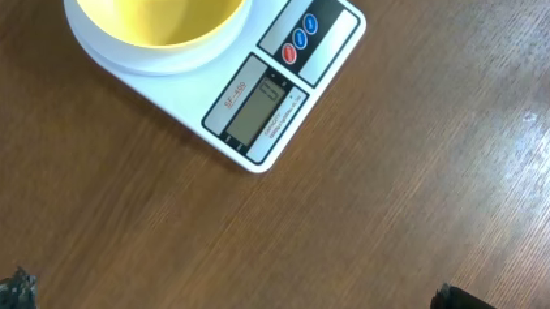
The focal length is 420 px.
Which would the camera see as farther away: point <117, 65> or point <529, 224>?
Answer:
point <529, 224>
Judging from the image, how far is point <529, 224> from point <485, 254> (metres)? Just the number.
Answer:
0.043
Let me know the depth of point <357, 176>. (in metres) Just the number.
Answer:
0.340
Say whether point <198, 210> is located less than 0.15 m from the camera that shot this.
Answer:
nope
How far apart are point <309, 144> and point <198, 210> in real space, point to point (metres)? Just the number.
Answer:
0.102
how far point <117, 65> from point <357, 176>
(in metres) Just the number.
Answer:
0.200
